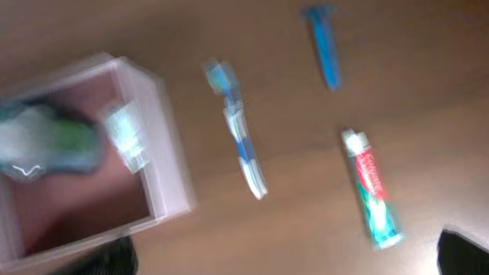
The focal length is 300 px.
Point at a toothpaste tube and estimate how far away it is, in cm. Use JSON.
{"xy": [386, 234], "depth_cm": 38.1}
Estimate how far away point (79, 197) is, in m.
0.42
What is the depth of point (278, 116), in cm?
40.1
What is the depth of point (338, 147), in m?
0.39
